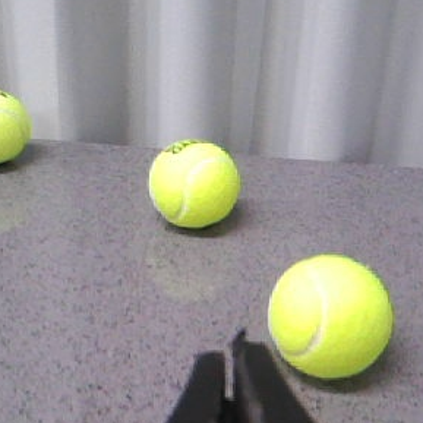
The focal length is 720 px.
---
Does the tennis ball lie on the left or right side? right
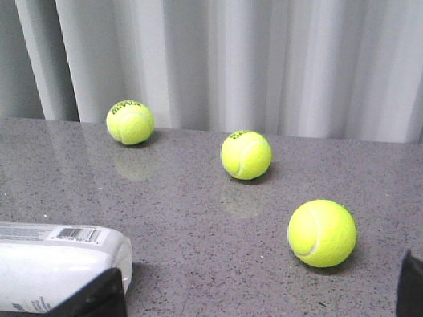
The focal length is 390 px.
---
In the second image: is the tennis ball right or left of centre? right
